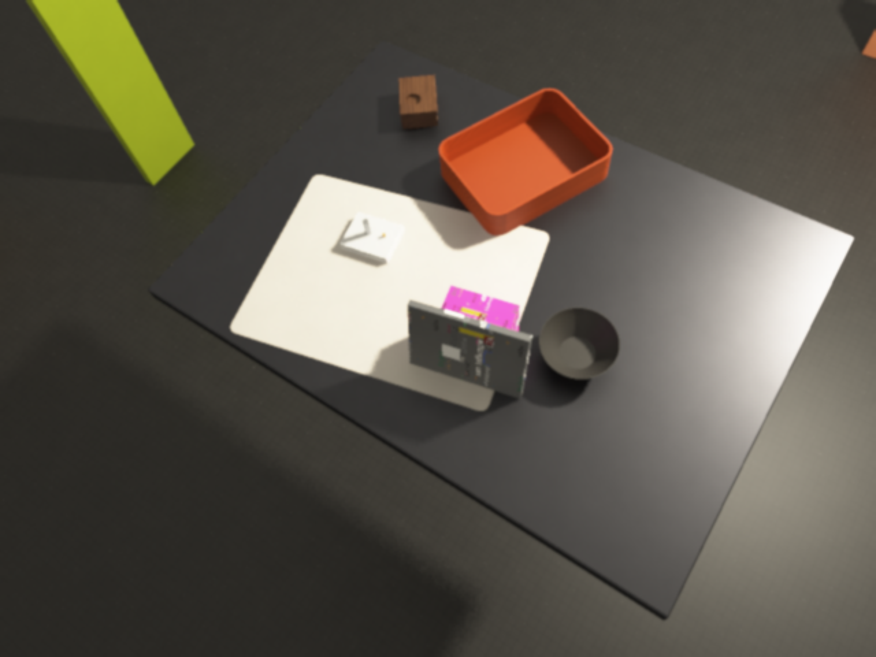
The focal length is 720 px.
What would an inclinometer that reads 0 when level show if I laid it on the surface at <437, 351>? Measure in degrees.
78

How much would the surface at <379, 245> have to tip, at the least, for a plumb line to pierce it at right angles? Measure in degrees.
0

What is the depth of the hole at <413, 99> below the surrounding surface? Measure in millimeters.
6

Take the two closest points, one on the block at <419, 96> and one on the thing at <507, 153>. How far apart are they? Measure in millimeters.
76

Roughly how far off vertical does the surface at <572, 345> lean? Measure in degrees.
89

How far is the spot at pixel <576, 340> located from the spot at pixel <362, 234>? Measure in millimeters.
362

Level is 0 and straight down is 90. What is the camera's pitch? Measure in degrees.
62

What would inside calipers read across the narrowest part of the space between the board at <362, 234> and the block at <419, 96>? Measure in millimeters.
190

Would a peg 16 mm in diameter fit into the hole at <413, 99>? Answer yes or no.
Yes.

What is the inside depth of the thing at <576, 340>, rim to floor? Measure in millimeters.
33

